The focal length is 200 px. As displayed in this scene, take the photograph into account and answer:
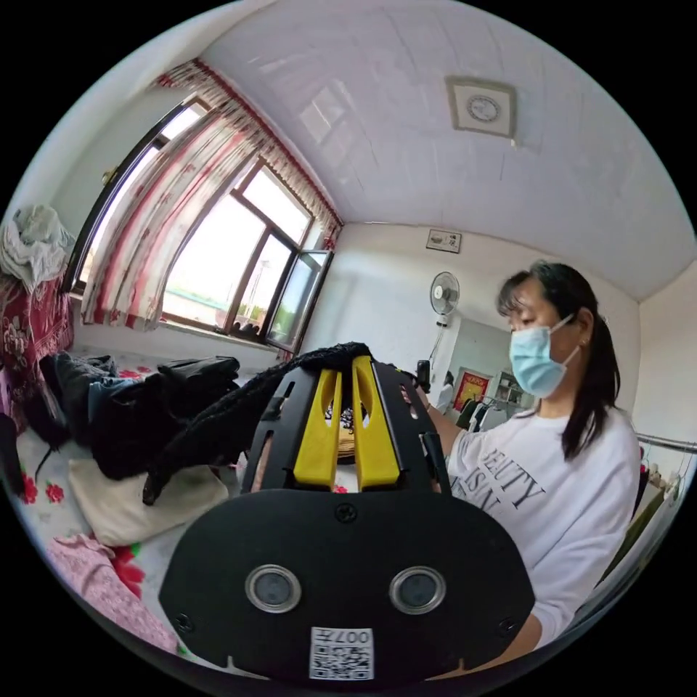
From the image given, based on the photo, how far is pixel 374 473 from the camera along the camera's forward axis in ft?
0.206

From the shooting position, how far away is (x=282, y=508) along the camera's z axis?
0.149 feet

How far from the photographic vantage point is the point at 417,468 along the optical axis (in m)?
0.063

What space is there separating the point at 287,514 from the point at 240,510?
1.4 cm

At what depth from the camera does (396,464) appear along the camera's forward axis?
0.065 metres

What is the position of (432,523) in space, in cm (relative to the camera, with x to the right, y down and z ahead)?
(2.2, 4.6, 4.2)

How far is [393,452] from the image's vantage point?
2.73 inches

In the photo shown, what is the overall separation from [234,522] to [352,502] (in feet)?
0.112

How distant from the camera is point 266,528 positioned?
40 millimetres

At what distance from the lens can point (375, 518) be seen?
44 mm

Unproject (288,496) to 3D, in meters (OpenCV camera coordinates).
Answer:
(-0.018, 0.041, 0.049)

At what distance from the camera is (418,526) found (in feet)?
0.136

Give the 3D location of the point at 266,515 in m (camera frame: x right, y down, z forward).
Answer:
(-0.023, 0.044, 0.043)

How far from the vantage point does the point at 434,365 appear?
2163 millimetres
